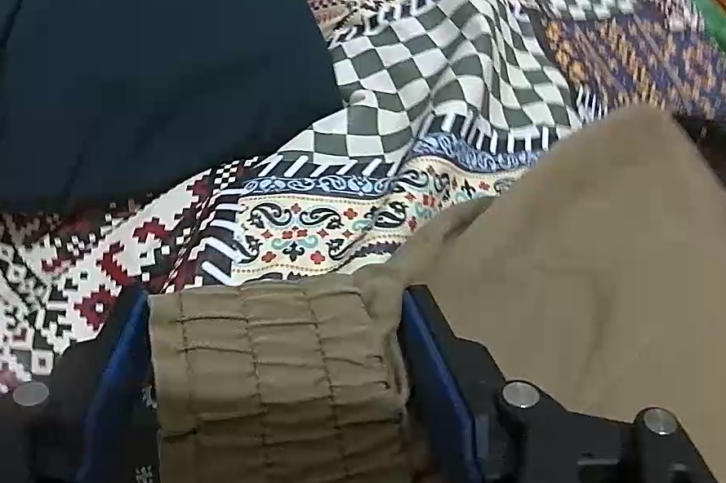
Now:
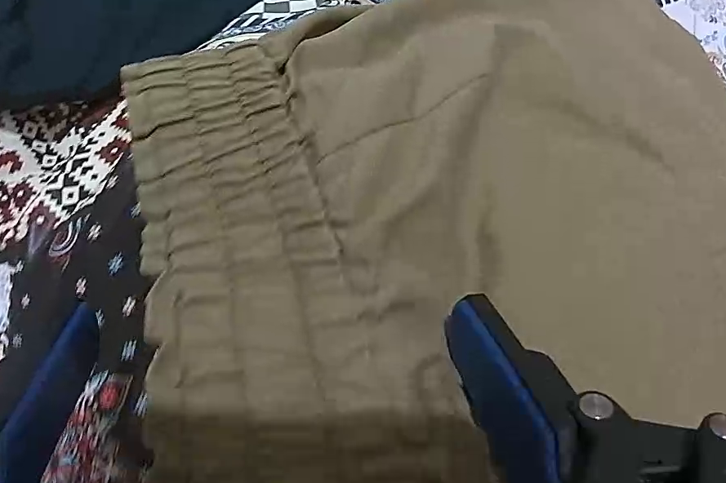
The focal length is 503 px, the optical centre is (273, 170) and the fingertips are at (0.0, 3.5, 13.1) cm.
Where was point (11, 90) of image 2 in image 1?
out of view
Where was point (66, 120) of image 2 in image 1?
[40, 221]
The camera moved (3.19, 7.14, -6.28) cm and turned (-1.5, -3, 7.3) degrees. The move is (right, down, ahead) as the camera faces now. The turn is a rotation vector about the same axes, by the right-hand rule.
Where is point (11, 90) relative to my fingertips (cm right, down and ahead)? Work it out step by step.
In image 1: out of view, so can't triangulate
Estimated depth ~ 28.0 cm
Right of the camera ~ -16.3 cm
Down from the camera ~ -4.9 cm
From the fingertips = (right, down, depth) - fingertips = (-16.3, -4.9, 28.0) - (0.0, 3.5, 13.1) = (-16.3, -8.4, 14.9) cm
Would the fingertips close on that exact spot? no
